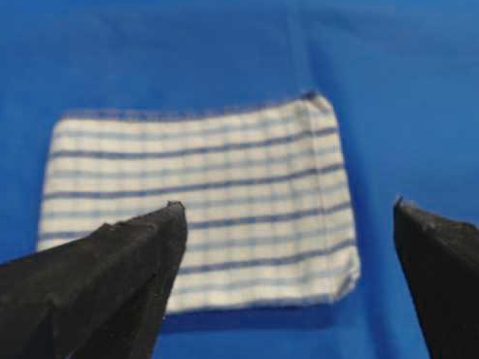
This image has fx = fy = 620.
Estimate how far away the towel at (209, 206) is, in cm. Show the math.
Physical size ≈ 18.4 cm
Opposite edges: (39, 220), (348, 195)
Apparent size = √((348 - 39)² + (220 - 195)²) = 310 px
Distance from the camera = focal length · physical size / apparent size = 620 · 18.4 / 310 = 36.8 cm
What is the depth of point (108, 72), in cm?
43.0
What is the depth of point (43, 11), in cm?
46.0
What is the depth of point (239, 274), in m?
0.35
